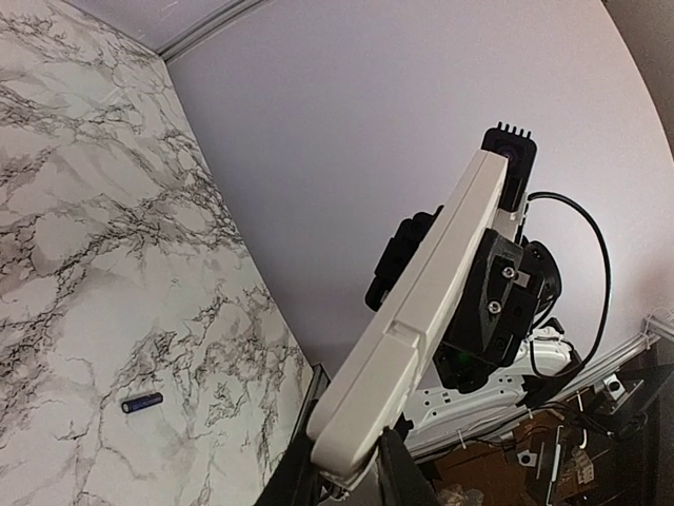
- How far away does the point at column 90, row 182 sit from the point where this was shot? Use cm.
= 29.3
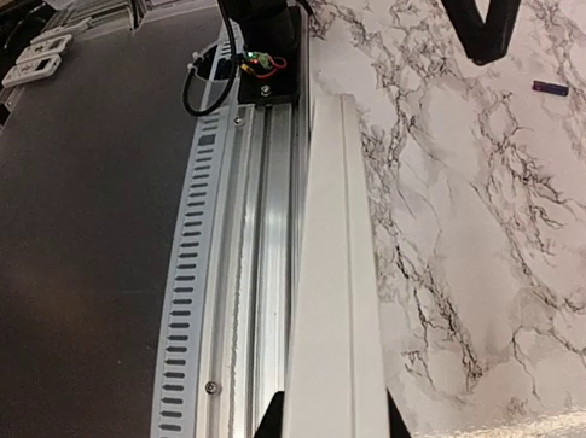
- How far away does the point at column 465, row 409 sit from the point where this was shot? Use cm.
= 25.8
